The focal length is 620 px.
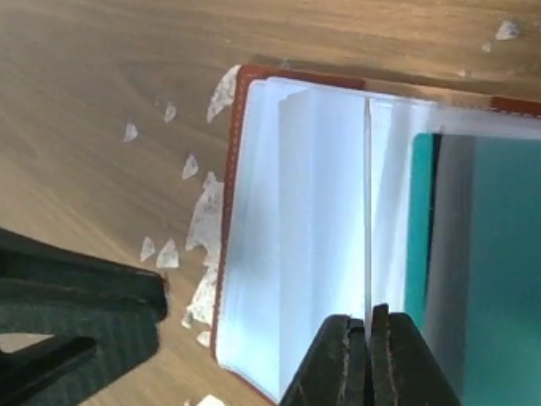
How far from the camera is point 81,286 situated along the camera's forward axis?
0.20 m

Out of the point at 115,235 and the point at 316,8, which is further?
the point at 115,235

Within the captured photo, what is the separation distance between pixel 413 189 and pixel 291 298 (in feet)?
0.19

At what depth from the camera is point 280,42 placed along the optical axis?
0.664 ft

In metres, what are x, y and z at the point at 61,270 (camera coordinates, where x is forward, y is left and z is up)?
(0.194, 0.060, -0.019)

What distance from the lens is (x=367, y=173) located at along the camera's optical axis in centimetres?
16.1

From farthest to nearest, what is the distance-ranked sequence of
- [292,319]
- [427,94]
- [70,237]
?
[70,237]
[292,319]
[427,94]

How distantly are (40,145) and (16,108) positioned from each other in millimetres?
48

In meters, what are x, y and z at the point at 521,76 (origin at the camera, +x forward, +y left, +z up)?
(0.135, -0.058, 0.029)

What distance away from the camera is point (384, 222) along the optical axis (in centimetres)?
15.7

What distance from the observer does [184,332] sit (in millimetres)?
251

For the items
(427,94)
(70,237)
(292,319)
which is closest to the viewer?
(427,94)

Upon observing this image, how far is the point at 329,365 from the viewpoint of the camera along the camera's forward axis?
0.08m

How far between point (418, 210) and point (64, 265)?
0.350 ft

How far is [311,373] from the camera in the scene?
0.08 metres

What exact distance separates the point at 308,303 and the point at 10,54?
310 millimetres

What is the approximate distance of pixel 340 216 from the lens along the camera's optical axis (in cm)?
16.9

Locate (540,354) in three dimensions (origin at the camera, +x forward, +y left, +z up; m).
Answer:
(0.121, -0.054, -0.031)

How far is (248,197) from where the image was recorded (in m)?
0.20

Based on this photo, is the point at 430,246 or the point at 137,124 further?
the point at 137,124

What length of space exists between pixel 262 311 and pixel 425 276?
0.07 meters

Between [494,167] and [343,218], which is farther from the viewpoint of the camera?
[343,218]

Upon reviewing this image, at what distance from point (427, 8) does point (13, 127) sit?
1.029ft
